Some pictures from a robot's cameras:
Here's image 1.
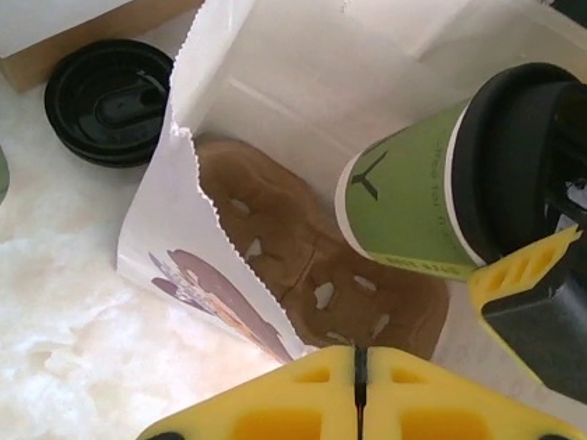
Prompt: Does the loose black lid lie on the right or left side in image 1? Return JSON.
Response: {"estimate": "left"}

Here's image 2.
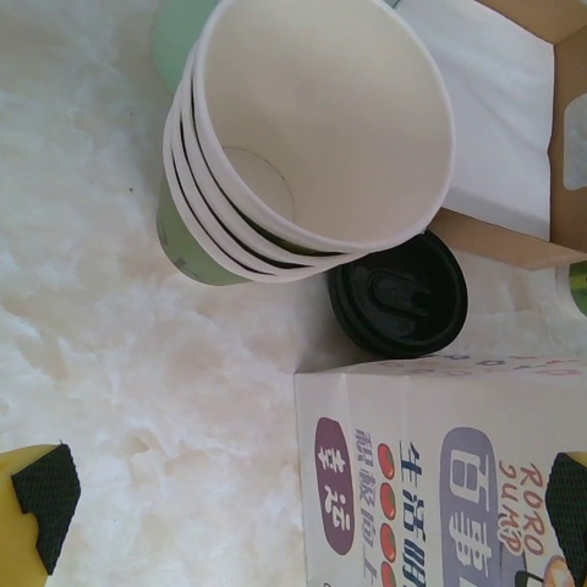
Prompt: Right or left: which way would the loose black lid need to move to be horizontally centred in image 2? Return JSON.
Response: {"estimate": "left"}

